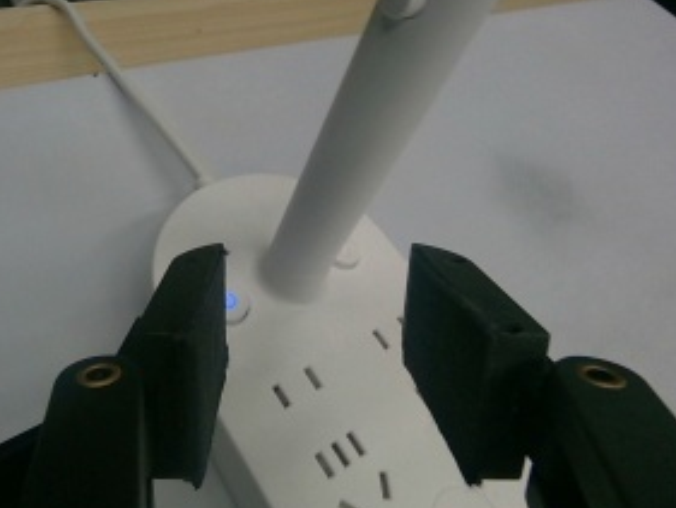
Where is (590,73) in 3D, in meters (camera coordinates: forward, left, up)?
(0.443, -0.199, 0.144)

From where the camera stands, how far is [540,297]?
0.278 metres

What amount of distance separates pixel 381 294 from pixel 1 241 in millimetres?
149

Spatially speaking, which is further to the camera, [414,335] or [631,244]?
[631,244]

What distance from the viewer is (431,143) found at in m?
0.321

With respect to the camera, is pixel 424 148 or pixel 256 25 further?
pixel 256 25

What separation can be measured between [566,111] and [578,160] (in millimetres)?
50

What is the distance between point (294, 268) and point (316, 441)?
55 mm

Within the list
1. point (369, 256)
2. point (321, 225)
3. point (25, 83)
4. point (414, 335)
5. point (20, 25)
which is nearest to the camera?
point (414, 335)

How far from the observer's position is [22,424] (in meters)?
0.159

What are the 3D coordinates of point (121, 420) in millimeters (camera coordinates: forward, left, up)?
(58, 25, -19)

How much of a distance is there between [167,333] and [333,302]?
0.122 meters

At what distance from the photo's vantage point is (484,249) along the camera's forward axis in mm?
285

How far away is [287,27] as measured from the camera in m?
0.374

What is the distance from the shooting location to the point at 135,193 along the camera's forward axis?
8.83 inches

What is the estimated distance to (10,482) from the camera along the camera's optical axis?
59mm

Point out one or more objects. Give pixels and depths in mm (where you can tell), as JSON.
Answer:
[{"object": "small blue light", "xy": [232, 302]}, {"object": "white cable", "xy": [121, 83]}, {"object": "stem", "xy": [362, 145], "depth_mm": 132}]

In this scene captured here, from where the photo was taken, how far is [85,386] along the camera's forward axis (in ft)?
0.205
